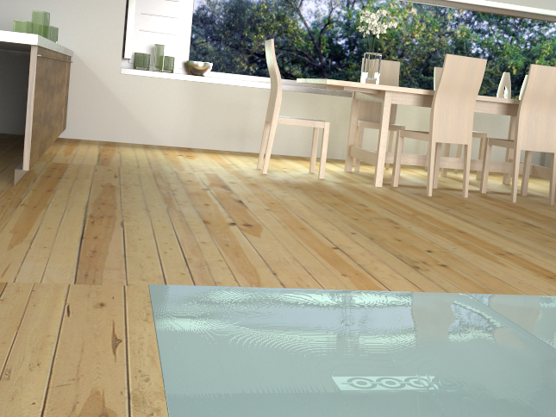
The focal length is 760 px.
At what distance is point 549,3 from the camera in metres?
7.89

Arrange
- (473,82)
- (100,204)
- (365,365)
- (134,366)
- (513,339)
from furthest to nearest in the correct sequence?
1. (473,82)
2. (100,204)
3. (513,339)
4. (365,365)
5. (134,366)

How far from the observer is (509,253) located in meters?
3.53

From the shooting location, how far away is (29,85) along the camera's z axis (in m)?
4.07

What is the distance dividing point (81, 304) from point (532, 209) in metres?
3.79

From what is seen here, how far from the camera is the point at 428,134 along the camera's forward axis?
541 cm

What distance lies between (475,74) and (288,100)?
251cm

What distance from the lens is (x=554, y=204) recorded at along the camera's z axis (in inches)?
222

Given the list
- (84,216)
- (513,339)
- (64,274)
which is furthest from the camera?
(84,216)

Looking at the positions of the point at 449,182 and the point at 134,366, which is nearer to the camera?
the point at 134,366

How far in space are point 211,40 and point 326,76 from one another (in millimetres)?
1252

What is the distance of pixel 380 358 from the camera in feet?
6.44

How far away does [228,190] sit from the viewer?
4.72m

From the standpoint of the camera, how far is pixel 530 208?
5.24m

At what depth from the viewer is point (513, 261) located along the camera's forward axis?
3.36m

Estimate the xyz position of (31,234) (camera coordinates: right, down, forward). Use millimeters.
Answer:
(-946, 98, 3030)

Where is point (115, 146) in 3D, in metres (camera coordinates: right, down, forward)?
(-1.43, -0.56, 6.86)

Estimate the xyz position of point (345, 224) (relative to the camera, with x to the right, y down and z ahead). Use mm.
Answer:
(345, 81, 3912)

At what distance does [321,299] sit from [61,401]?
1.06 meters

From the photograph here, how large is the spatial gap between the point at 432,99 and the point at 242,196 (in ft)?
6.23

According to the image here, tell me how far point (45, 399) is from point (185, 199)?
2697mm

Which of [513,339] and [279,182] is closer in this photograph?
[513,339]

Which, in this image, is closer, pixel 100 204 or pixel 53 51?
pixel 100 204
